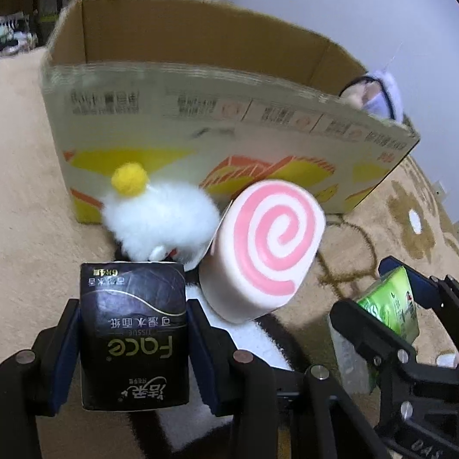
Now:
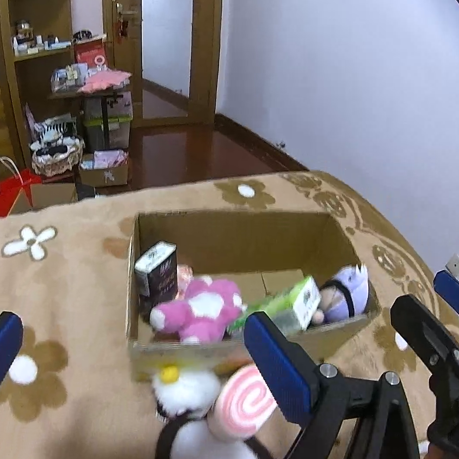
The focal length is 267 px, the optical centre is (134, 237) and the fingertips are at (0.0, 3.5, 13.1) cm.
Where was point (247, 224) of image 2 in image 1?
[227, 24]
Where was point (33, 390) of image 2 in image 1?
out of view
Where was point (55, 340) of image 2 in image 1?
out of view
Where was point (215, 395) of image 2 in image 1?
[213, 227]
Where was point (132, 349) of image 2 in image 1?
[54, 89]
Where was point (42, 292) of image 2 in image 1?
out of view
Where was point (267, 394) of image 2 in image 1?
[301, 225]
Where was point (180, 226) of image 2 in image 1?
[140, 16]
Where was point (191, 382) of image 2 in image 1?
[169, 195]
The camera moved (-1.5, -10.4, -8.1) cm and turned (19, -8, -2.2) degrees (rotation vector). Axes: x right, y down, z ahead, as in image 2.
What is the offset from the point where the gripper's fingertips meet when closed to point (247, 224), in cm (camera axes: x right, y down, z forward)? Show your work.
Same point in image 1: (227, 24)
Lens distortion: too large to triangulate
Depth by eye ~ 28.1 cm
Right of the camera ~ 12.7 cm
Down from the camera ~ -1.5 cm
From the fingertips = (right, down, depth) - fingertips = (12.7, -1.5, 28.1) - (0.0, 3.5, 13.1) = (12.7, -5.0, 15.0) cm
Would closing now pinch that exact spot? no
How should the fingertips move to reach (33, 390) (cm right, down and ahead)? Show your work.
Same point in image 1: out of view, so can't triangulate
Depth by eye ~ 24.2 cm
Right of the camera ~ -11.0 cm
Down from the camera ~ 16.7 cm
From the fingertips = (right, down, depth) - fingertips = (-11.0, 16.7, 24.2) - (0.0, 3.5, 13.1) = (-11.0, 13.2, 11.1) cm
Would closing now pinch that exact spot? no
